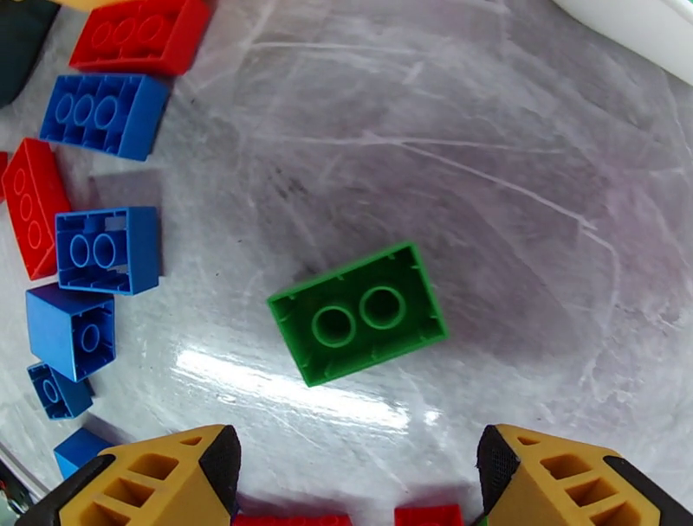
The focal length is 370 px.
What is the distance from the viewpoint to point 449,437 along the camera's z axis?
0.137 meters

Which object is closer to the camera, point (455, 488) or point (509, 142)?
point (509, 142)

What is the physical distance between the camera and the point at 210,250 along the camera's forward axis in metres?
0.132

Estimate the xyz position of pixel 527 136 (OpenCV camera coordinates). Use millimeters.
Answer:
(64, -48, 119)

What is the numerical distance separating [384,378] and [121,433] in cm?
14.7

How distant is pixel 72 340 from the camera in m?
0.109

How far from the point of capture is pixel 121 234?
114mm

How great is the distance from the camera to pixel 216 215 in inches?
5.12

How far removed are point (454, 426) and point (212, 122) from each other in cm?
15.5

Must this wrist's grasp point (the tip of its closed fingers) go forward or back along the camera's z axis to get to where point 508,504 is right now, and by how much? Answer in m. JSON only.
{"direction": "back", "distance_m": 0.021}

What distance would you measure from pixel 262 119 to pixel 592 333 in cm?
15.7

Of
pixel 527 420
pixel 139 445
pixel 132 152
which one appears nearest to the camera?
pixel 139 445

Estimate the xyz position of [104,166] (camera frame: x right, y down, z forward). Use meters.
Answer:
(-0.114, -0.044, 0.130)

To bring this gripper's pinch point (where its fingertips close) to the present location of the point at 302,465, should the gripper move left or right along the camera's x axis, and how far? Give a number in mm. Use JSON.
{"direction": "left", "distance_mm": 26}

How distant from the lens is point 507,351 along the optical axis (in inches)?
5.14

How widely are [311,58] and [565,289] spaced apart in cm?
13.2

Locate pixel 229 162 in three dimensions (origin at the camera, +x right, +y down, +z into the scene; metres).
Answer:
(-0.047, -0.038, 0.127)

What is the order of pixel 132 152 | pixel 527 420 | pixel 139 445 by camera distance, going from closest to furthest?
pixel 139 445, pixel 132 152, pixel 527 420

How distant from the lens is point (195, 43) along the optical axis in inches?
4.52

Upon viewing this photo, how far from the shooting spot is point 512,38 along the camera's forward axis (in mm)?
114

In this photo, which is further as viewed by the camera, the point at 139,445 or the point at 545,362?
the point at 545,362

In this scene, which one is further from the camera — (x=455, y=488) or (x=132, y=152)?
(x=455, y=488)

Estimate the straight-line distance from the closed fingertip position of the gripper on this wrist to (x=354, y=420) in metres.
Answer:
0.050

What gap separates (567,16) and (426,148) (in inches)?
3.89

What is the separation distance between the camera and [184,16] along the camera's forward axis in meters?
0.100

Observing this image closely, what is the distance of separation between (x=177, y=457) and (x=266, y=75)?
0.420ft

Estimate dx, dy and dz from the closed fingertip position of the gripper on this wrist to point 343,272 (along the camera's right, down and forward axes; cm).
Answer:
(-0.6, -4.7, 1.8)
